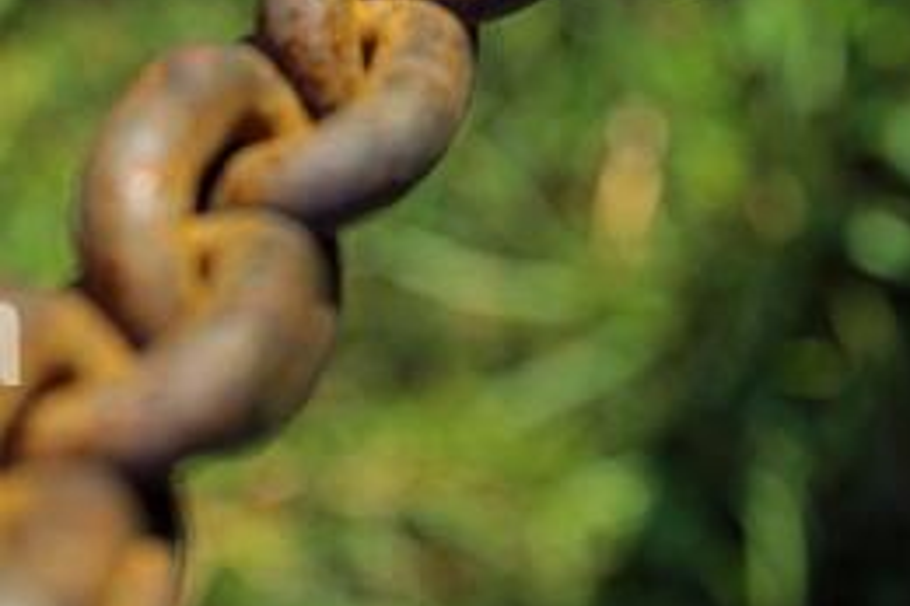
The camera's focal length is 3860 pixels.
Let me know the depth of the metal loop at pixel x=208, y=355. Answer in cm. Round it. 47 cm
Let me know the depth of the point at x=12, y=418. Answer in cm. Round it. 47 cm
How far does the point at x=117, y=457 lie from the point of view of this shot? Answer in cm. Round it. 47 cm
How far back from the lens is the point at x=29, y=390? Answer in cm. Round it. 47 cm
How far back from the lens is the point at x=271, y=187? Answer in cm. Round it. 50 cm
